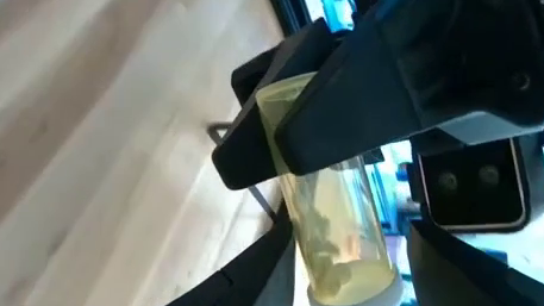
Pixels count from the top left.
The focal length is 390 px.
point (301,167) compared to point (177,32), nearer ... point (301,167)
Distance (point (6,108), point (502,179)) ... 29 centimeters
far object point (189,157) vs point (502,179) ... point (189,157)
